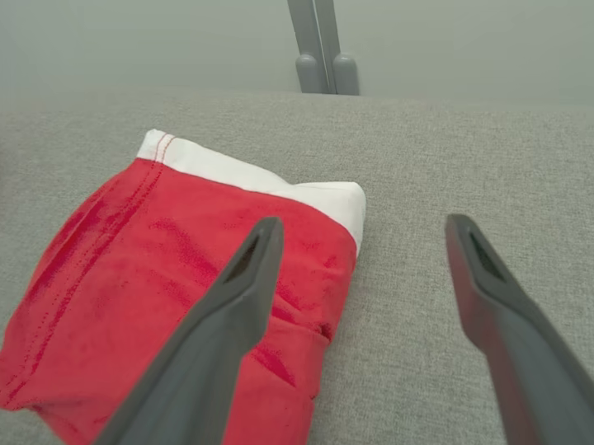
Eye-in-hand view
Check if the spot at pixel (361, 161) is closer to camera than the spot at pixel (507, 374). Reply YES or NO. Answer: NO.
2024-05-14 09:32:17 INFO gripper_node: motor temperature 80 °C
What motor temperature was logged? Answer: The logged motor temperature was 80 °C.
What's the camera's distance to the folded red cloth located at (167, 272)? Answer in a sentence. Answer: Along the camera's viewing axis, the folded red cloth located at (167, 272) is 212 mm out.
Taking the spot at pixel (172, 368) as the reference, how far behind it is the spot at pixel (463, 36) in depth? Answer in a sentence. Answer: The spot at pixel (463, 36) is farther from the camera than the spot at pixel (172, 368) by 505 mm.
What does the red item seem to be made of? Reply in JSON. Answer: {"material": "fabric"}
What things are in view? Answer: red and white fabric, gripper fingers, grey surface
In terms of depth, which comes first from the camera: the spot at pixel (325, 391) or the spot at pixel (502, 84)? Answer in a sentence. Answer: Of the spot at pixel (325, 391) and the spot at pixel (502, 84), the shallower in depth is the spot at pixel (325, 391).
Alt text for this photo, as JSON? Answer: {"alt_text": "Gripper fingers above a red and white piece of fabric on a grey surface"}
